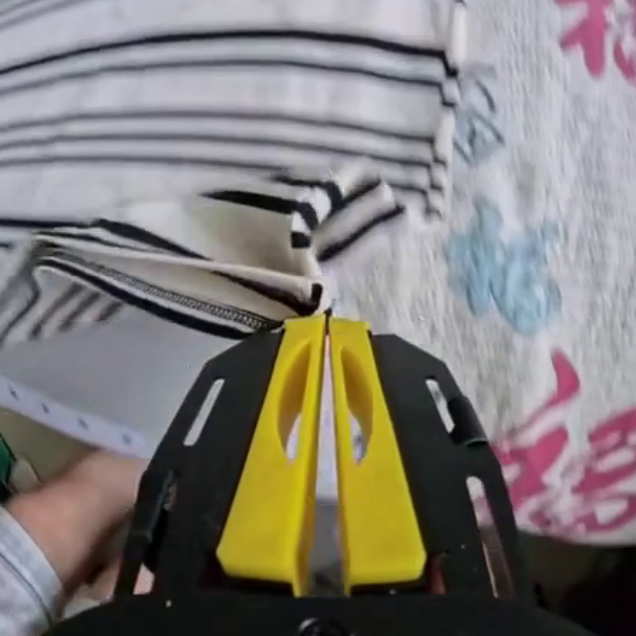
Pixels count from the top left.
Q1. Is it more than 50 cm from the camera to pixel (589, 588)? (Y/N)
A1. Y

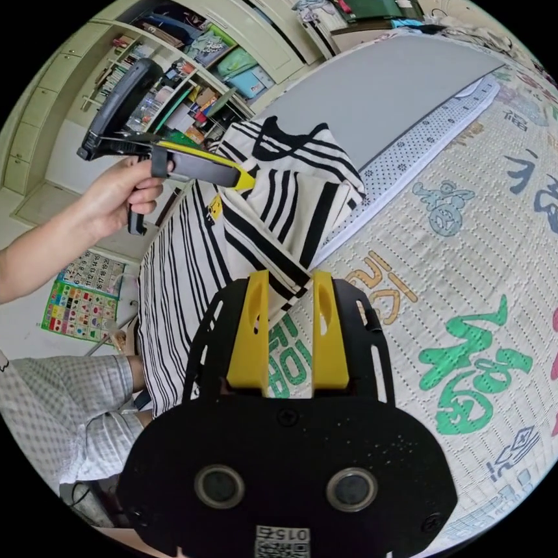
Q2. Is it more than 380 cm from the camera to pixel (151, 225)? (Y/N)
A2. N

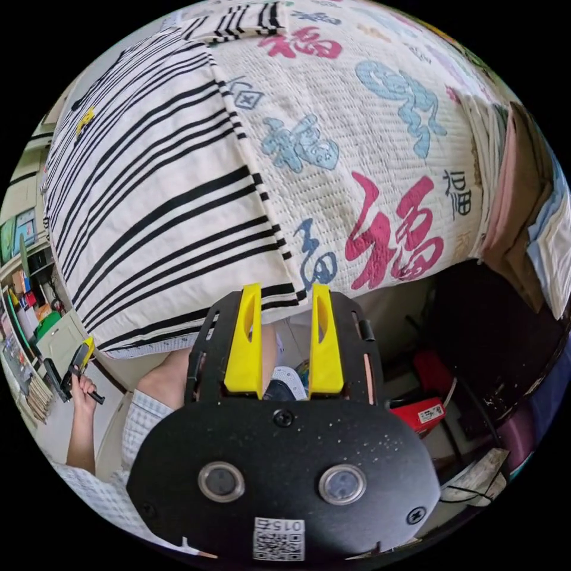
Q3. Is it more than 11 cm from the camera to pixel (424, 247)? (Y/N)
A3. Y

